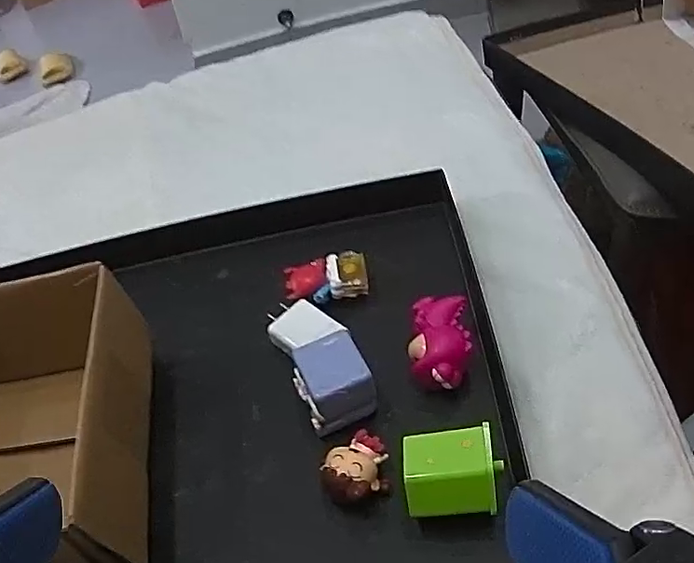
(1) From the camera, how far is the empty box seen at (114,411) (cm)?
Solution: 38.9 cm
(2) Report the point-to-point distance between the pink dinosaur seen at (442,346) and the white charger seen at (297,325). (Unit: cm)
Solution: 10.6 cm
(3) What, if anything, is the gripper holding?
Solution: The gripper isn't holding anything.
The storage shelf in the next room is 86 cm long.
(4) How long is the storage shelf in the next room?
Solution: 86 cm
(5) The empty box seen at (114,411) to the surface at (35,283), how far (cm)?
Solution: 11.9 cm
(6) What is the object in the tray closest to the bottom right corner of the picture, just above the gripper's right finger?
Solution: A bright green box-shaped object
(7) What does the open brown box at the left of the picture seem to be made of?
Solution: Cardboard
